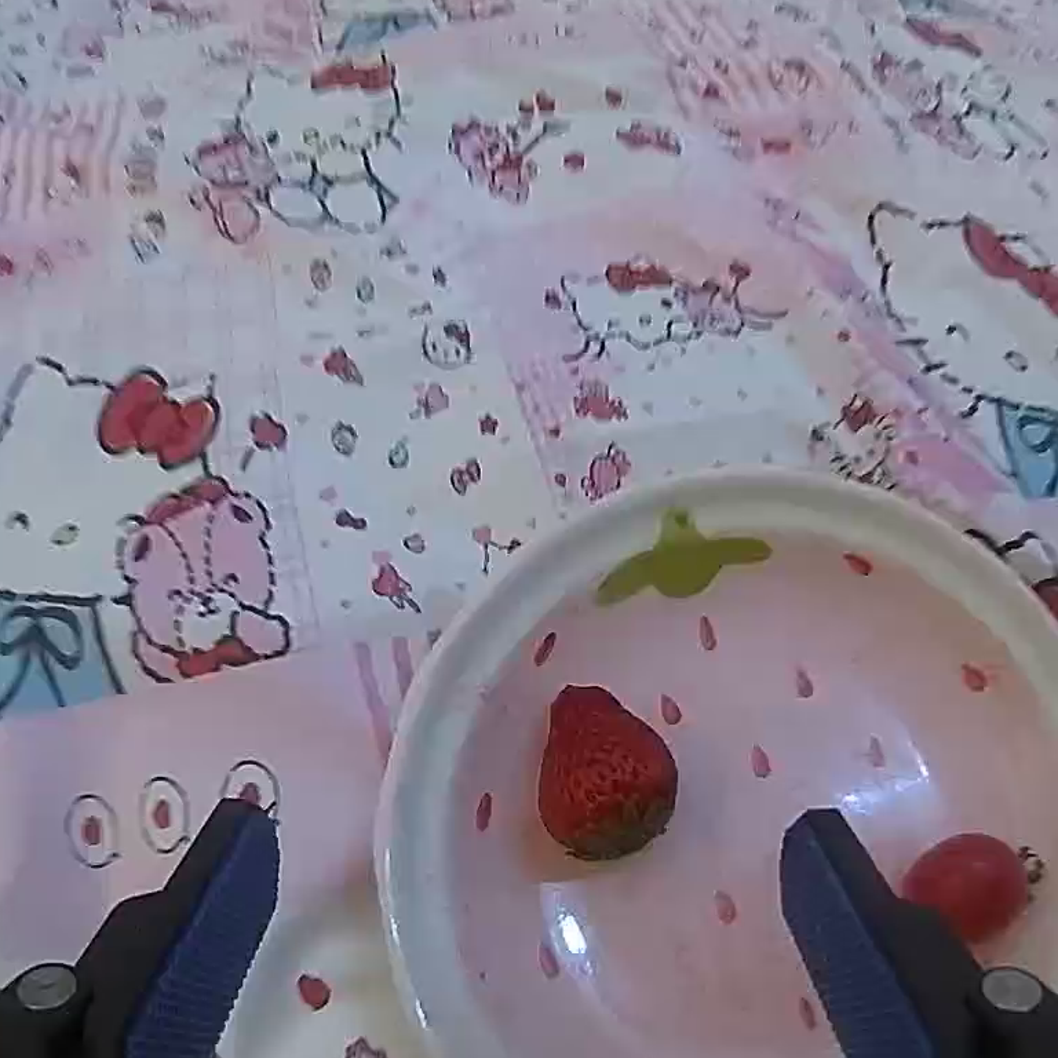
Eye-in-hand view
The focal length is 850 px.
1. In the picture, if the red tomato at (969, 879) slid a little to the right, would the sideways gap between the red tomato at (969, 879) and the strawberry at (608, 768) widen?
yes
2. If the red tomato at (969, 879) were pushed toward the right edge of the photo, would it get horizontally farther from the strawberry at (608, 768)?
yes
